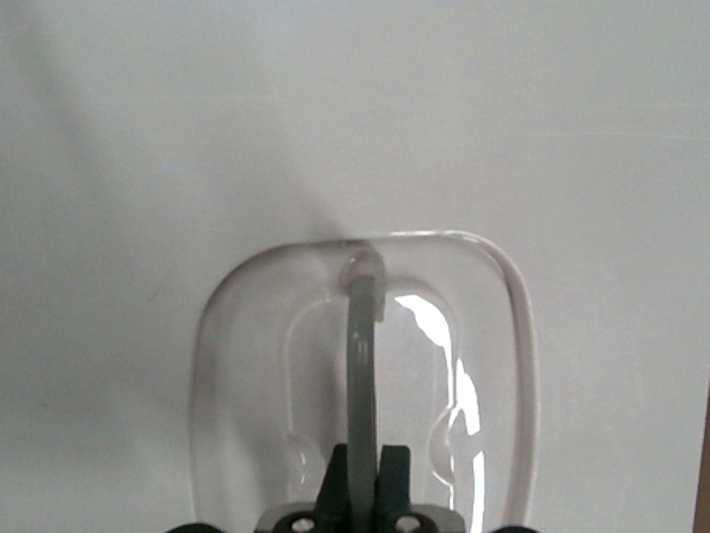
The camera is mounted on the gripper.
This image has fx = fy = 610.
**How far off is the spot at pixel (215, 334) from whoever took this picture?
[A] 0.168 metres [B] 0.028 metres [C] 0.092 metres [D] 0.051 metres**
[A]

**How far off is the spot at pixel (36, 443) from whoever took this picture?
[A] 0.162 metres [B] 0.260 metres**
[A]

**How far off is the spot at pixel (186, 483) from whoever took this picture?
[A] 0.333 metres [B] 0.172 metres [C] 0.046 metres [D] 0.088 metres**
[B]

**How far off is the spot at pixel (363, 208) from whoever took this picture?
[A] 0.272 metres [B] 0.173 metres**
[B]

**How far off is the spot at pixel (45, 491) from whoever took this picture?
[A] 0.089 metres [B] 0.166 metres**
[B]

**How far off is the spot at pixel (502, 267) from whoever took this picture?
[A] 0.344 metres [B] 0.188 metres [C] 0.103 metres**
[B]

